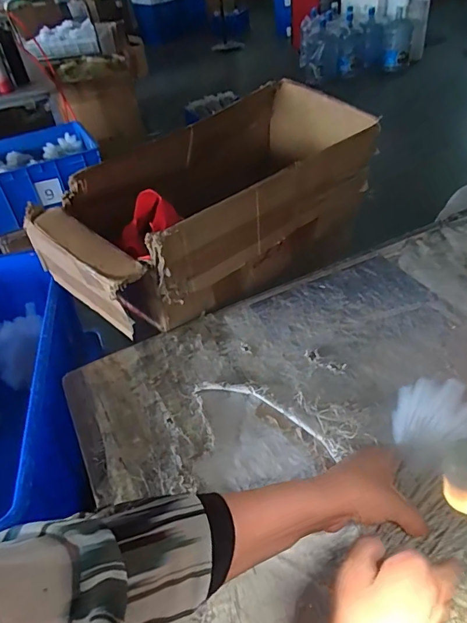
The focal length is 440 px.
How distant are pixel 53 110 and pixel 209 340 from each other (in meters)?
1.992

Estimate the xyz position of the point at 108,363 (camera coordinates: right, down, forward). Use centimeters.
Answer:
(-18.6, 7.8, 65.7)

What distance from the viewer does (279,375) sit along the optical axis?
23.73 inches

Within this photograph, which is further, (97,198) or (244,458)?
(97,198)

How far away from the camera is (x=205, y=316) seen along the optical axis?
71.5cm

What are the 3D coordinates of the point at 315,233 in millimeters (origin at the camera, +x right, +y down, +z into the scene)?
(160, -152, 862)

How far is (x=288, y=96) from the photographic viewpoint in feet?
2.804

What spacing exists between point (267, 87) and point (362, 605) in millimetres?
853

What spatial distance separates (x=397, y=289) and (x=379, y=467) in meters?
0.393

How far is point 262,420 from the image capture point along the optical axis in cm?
55.5

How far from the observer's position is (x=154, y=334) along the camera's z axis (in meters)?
0.706

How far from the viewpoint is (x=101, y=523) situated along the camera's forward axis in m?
0.316

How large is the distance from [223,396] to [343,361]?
0.173 meters

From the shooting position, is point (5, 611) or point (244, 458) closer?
point (5, 611)

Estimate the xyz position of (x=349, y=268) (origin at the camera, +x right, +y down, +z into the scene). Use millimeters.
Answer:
(203, -75, 774)

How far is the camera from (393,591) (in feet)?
0.925

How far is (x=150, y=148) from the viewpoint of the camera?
2.487 feet

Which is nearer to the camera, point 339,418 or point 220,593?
point 220,593

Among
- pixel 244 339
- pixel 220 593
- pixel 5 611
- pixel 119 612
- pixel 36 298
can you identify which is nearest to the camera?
pixel 5 611

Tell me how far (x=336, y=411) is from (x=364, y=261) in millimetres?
344

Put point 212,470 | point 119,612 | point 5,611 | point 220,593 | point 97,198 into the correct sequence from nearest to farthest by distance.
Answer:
point 5,611 → point 119,612 → point 220,593 → point 212,470 → point 97,198

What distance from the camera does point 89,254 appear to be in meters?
0.625

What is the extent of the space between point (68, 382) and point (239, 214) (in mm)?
346
